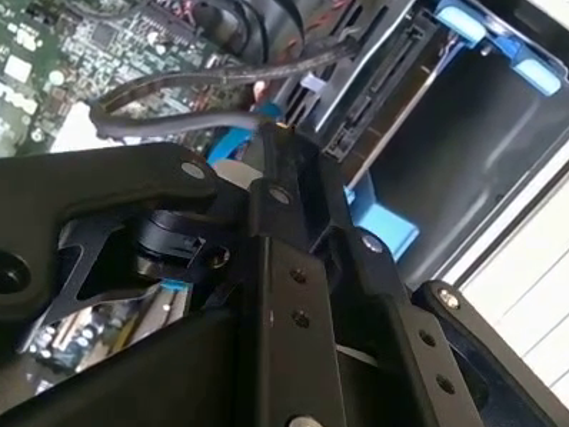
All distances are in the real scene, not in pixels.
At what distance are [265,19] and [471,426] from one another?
28.1 centimetres

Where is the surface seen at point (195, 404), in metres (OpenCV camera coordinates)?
(-0.011, 0.024, 0.073)

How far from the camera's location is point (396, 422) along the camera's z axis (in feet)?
0.279

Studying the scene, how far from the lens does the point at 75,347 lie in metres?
0.416

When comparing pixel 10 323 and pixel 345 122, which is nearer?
pixel 10 323

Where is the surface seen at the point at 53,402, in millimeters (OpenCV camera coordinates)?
(-26, 21, 64)

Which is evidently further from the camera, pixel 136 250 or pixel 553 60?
pixel 553 60

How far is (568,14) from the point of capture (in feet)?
0.544

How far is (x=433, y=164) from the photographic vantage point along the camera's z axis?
26.9cm

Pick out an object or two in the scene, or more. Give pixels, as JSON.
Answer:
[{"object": "grey cable", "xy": [179, 122]}]

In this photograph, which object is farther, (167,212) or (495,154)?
(495,154)

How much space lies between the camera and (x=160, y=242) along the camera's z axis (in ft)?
0.350

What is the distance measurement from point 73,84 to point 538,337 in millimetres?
366

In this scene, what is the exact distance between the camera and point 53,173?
0.090 meters

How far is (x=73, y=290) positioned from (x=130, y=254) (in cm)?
1.4

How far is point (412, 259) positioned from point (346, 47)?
92 mm

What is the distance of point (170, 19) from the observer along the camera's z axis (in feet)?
1.017

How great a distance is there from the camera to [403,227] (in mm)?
216
